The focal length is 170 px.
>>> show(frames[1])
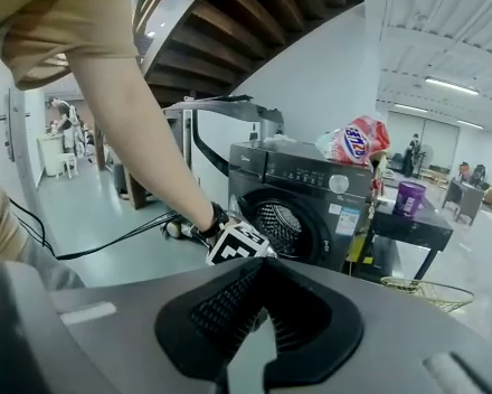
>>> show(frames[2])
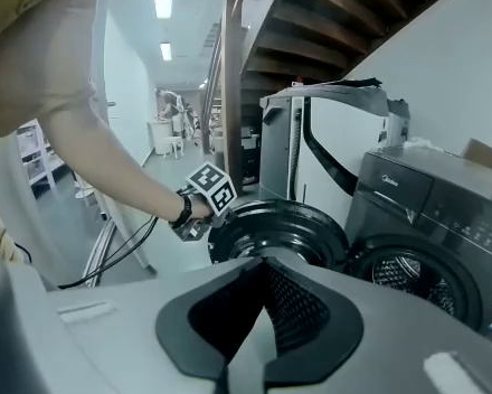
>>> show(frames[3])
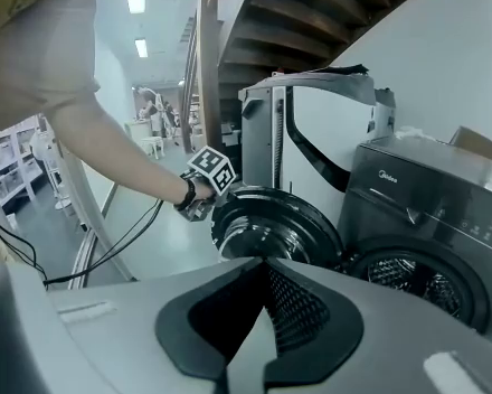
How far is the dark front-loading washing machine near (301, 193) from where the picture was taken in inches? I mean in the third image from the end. Depth: 23.5 inches.
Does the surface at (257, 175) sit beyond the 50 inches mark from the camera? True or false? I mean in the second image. True
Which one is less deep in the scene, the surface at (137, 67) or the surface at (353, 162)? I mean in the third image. The surface at (353, 162), I think.
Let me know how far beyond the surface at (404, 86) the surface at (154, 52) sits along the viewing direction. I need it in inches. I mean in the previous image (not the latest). The gap is 68.7 inches.
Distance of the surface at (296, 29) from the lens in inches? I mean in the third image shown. The surface at (296, 29) sits about 39.3 inches away.
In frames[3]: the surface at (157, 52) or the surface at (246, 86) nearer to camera Looks like the surface at (246, 86).
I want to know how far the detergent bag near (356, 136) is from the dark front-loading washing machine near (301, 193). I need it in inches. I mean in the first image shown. My estimate is 11.3 inches.
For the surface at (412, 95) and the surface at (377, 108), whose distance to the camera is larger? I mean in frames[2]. That's the surface at (412, 95).
